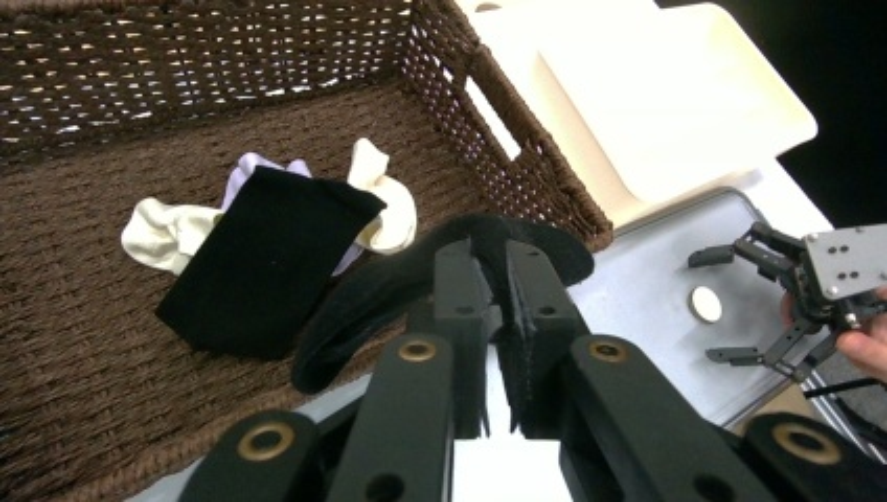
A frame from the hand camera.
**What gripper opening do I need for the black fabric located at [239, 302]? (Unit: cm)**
7.8 centimeters wide.

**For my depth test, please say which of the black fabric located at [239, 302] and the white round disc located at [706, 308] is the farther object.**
Probably the white round disc.

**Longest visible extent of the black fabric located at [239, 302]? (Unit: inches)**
It's 5.1 inches long.

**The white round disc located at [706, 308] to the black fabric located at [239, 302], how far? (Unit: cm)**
Close to 41.5 centimeters.

